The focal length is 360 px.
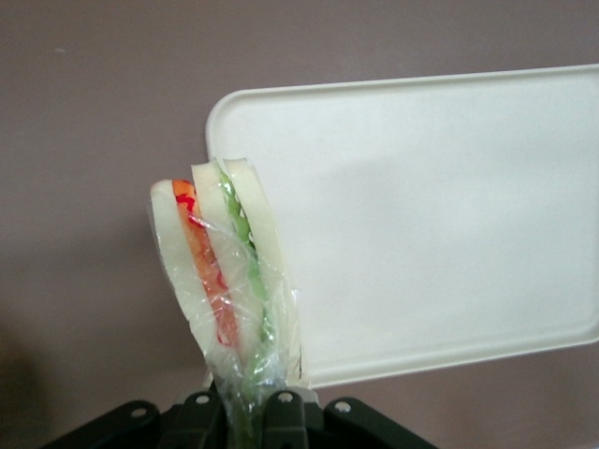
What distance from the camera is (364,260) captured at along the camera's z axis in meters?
0.33

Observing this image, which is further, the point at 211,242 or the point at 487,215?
the point at 487,215

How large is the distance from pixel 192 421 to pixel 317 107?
261mm

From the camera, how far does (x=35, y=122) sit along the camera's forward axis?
0.28 metres

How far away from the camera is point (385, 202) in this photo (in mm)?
327

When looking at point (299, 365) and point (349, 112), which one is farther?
point (349, 112)

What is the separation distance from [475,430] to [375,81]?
36.6cm

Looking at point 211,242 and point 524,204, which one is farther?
point 524,204

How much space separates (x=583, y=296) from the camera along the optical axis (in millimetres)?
369

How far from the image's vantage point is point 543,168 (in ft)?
1.11

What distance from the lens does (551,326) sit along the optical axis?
0.37m

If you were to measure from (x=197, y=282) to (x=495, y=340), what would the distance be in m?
0.34

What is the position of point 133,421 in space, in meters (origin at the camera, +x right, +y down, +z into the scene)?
(-0.047, 0.054, 0.101)

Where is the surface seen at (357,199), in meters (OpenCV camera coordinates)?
(0.050, -0.026, 0.323)

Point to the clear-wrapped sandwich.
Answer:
[225,271]

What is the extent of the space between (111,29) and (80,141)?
0.09 m

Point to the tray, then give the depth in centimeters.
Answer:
[440, 215], 33.5 centimeters

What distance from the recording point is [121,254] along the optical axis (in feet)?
1.00

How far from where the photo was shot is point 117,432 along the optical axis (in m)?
0.10
